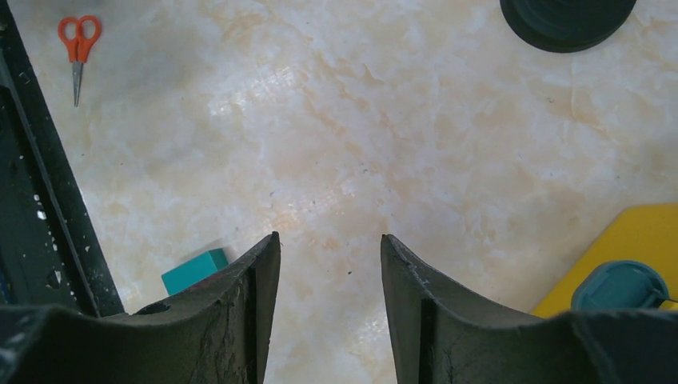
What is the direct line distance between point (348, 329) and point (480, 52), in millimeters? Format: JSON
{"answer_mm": 276}
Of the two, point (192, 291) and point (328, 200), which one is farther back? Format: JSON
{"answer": "point (328, 200)"}
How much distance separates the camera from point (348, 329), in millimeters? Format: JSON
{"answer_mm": 308}
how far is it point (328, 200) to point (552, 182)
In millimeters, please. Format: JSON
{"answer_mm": 197}
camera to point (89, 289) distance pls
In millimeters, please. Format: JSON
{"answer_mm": 336}
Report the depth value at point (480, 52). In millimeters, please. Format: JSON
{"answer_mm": 310}
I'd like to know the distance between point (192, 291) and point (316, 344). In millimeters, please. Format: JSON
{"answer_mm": 250}
